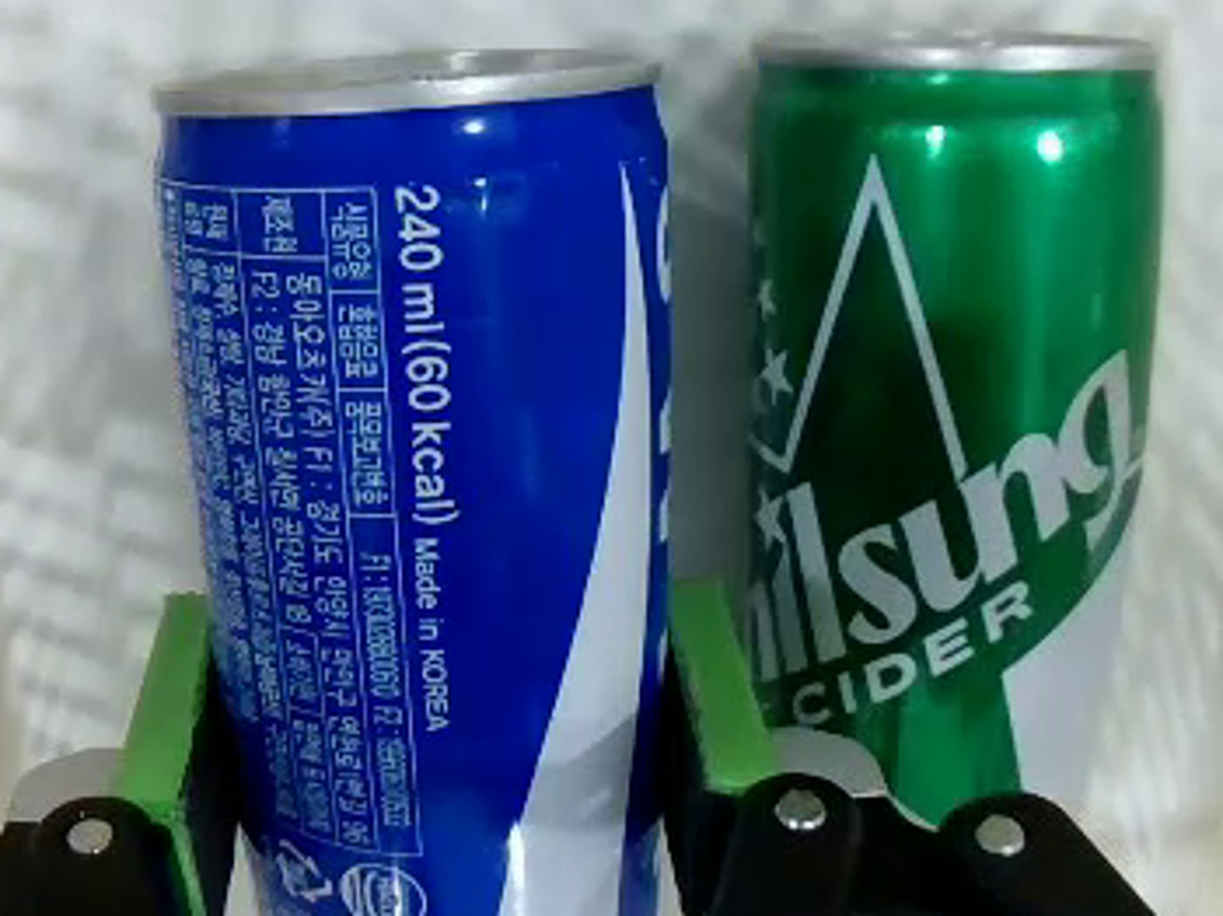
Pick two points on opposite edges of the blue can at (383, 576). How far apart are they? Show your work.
Physical size ≈ 4.5 cm
Endpoints: (207, 576), (662, 576)
Size in the image = 662 − 207 = 455 px
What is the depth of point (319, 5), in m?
0.167
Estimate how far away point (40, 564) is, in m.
0.186
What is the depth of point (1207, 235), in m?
0.176
